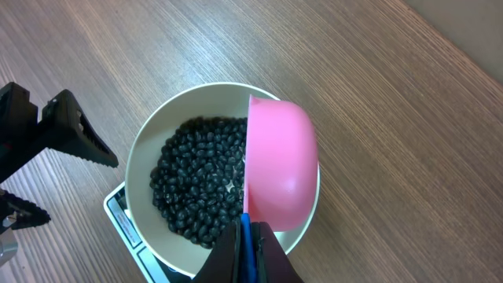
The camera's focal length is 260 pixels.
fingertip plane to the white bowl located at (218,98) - 6.9 in
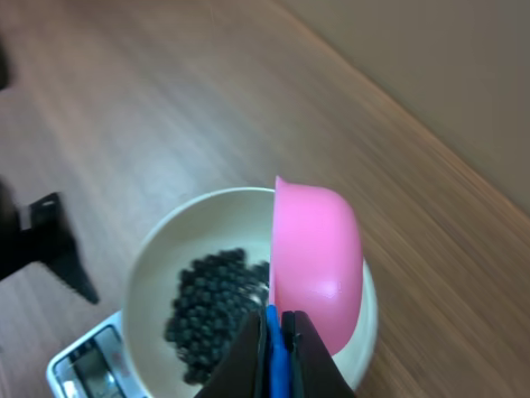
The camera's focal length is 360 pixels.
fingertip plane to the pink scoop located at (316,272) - 1.0 in
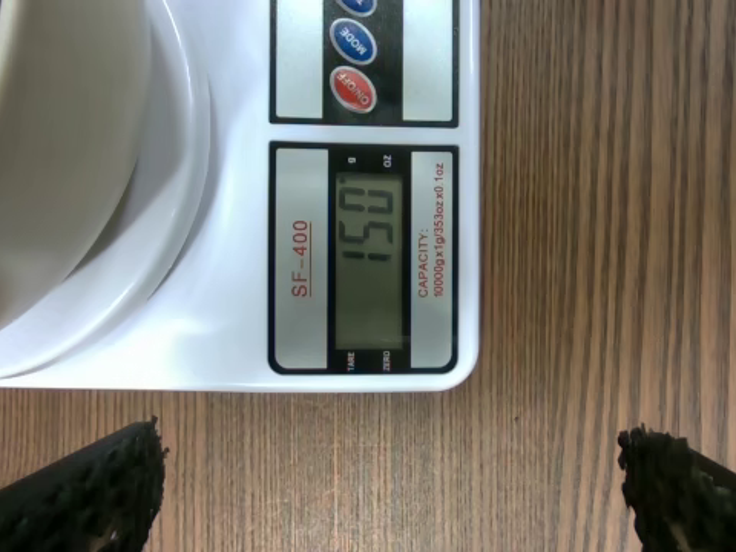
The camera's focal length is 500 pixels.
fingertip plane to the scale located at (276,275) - 2.4 in
